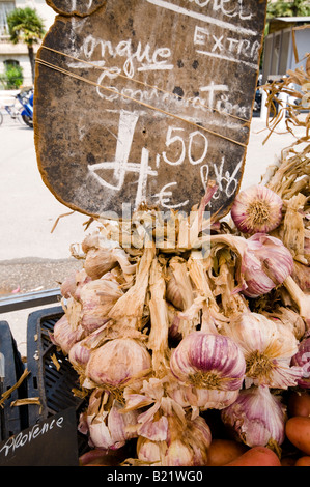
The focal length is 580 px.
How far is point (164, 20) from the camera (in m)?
0.510
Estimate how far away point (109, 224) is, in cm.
54.0
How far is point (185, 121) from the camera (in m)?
0.538
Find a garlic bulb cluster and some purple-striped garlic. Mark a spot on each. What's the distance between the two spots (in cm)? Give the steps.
Garlic bulb cluster: at (265, 350), depth ≈ 46.3 cm
Purple-striped garlic: at (258, 261), depth ≈ 49.7 cm
Difference in the image plane ≈ 7.0 cm
Depth difference = 49.7 - 46.3 = 3.4 cm
Distance = √(difference in the image plane² + depth difference²) = √(7.0² + 3.4²) = 7.8 cm
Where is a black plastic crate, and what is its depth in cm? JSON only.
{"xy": [49, 373], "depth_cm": 58.2}
